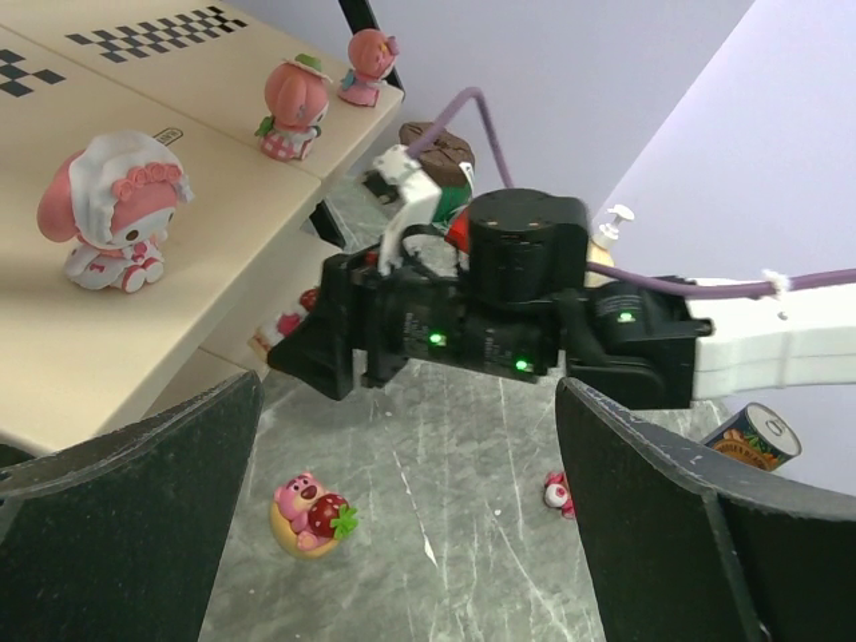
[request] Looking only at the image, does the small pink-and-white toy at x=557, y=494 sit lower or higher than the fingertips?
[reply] The small pink-and-white toy at x=557, y=494 is lower in the image.
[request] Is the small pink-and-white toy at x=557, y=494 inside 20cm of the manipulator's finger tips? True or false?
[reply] False.
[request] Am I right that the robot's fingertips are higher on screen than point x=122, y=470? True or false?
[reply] True.
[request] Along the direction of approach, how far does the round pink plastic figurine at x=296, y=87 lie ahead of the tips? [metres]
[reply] Approx. 0.218m.
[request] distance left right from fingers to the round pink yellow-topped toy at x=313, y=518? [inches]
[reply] Looks like 3.0in left.
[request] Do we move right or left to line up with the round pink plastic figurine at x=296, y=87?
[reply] Going by the photo, left.
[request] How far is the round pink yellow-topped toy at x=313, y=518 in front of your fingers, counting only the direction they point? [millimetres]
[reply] Estimated 50mm.
